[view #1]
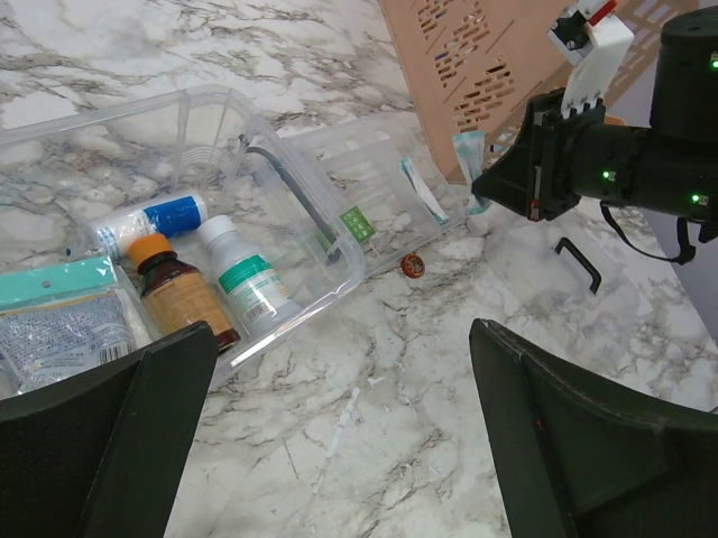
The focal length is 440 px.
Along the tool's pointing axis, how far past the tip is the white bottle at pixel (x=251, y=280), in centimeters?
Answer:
12.5 centimeters
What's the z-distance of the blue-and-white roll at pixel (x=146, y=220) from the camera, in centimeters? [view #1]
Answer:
32.0 centimeters
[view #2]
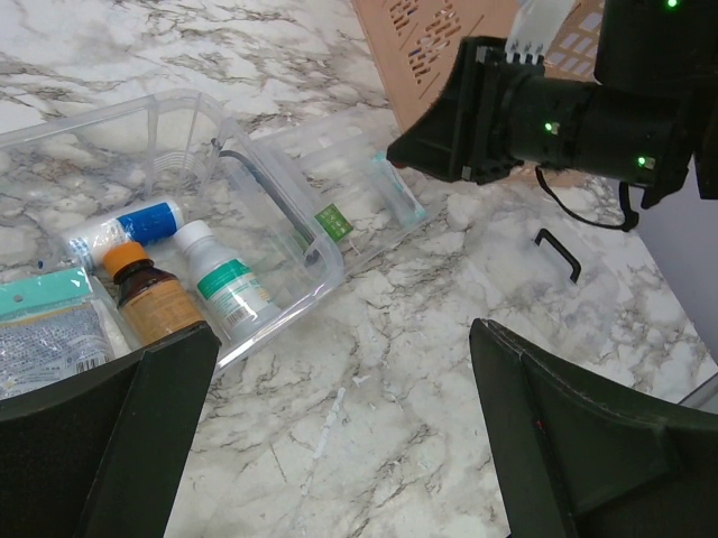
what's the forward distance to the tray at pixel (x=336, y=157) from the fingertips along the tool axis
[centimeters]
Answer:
33.6 centimeters
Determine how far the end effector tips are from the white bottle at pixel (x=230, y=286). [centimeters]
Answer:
19.6 centimeters
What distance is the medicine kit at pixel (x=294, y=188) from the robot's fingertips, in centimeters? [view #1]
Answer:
22.2 centimeters
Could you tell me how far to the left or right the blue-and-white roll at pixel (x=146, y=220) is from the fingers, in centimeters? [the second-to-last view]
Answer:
left: 15.0 centimeters
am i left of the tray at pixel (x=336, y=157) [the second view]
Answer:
no
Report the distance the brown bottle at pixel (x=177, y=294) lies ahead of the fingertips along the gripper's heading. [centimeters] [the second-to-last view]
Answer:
10.1 centimeters
